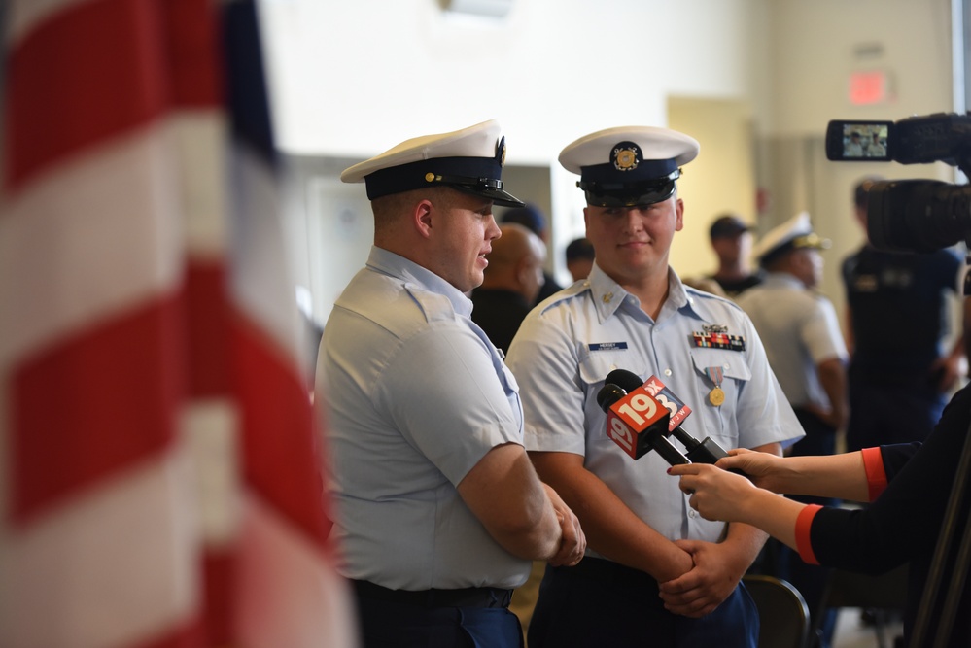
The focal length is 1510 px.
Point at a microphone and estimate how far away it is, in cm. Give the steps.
Position in the image: (676, 415)
Edges: (614, 369), (717, 460)
Apparent size = √((717 - 614)² + (460 - 369)²) = 137 px
Actual size ≈ 22.2 cm
Distance from the camera = focal length · actual size / apparent size = 1510 · 22.2 / 137 = 244.7 cm
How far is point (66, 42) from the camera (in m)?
1.436
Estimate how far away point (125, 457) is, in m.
1.438
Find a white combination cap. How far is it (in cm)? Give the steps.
Position in the image: (439, 164)
Edges: (340, 174), (503, 160)
Apparent size = √((503 - 340)² + (174 - 160)²) = 164 px
Actual size ≈ 27.8 cm
Distance from the camera = focal length · actual size / apparent size = 1510 · 27.8 / 164 = 256.0 cm
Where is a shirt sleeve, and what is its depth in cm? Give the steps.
Position in the image: (450, 397)
Edges: (415, 335), (483, 456)
Apparent size = √((483 - 415)² + (456 - 335)²) = 139 px
Actual size ≈ 21.7 cm
Distance from the camera = focal length · actual size / apparent size = 1510 · 21.7 / 139 = 235.7 cm
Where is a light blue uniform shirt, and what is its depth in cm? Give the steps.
Position in the image: (414, 428)
Edges: (394, 254), (429, 586)
Apparent size = √((429 - 394)² + (586 - 254)²) = 334 px
Actual size ≈ 53.6 cm
Distance from the camera = focal length · actual size / apparent size = 1510 · 53.6 / 334 = 242.3 cm
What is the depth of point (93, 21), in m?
1.445
